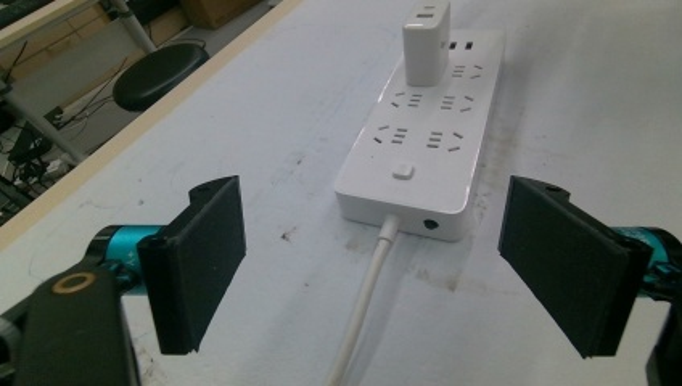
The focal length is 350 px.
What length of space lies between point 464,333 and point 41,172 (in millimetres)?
1996

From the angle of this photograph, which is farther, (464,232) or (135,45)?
(135,45)

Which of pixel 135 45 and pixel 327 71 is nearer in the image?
pixel 327 71

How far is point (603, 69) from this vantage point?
0.295 m

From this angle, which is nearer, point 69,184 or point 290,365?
point 290,365

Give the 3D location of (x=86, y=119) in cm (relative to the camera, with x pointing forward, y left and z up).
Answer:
(197.5, 145.6, 41.8)

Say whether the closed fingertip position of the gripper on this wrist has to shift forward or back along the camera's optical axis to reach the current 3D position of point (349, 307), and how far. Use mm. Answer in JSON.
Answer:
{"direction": "forward", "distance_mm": 96}

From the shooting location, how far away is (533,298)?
7.49 inches

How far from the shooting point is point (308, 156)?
305mm

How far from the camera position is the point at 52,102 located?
4.951 ft

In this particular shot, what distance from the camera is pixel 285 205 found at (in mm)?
275

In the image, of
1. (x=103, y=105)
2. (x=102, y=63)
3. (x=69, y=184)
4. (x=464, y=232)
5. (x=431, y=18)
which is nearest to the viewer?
(x=464, y=232)

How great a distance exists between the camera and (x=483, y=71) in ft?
0.921

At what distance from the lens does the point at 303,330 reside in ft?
0.678

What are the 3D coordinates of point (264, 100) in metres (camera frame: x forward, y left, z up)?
(0.379, 0.083, 0.101)

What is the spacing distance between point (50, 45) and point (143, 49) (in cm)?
41.6

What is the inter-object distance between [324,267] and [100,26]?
2.076 metres

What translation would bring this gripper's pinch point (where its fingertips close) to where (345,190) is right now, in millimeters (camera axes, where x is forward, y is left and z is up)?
(116, 7, 9)

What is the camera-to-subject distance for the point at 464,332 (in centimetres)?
18.7

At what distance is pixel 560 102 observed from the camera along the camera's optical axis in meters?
0.281

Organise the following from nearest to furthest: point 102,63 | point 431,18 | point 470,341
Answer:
point 470,341 < point 431,18 < point 102,63

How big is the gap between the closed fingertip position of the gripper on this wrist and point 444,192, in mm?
112

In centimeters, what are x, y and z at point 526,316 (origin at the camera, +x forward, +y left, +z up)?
(18.5, -9.9, -6.6)

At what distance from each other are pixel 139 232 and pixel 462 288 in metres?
0.175

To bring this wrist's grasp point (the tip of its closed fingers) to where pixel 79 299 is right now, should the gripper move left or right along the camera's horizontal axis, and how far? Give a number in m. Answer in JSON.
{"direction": "left", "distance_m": 0.054}

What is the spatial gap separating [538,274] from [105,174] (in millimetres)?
400

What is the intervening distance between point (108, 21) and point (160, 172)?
1889mm
